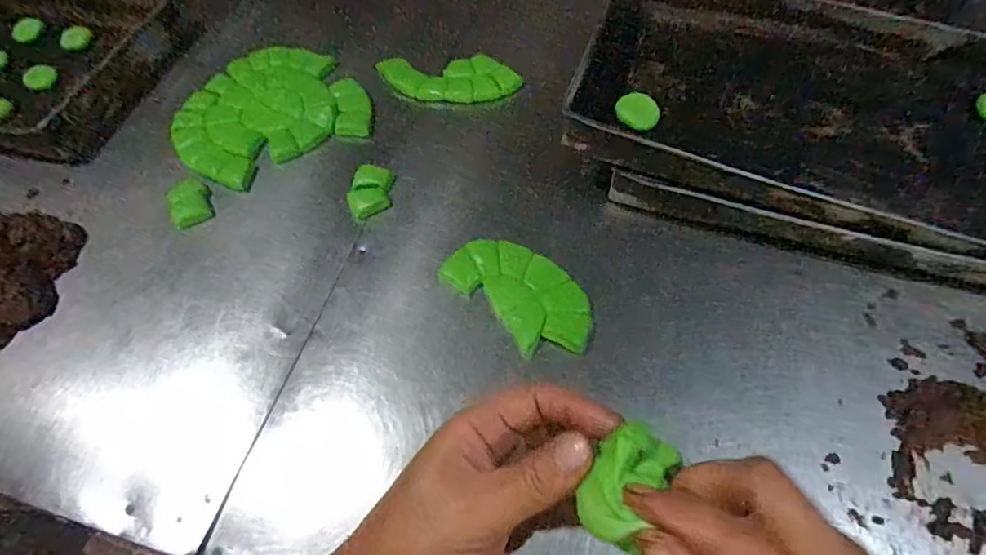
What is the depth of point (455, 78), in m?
0.90
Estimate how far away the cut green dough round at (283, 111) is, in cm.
88.2
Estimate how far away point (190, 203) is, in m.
0.77
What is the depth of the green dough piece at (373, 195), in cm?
79.1
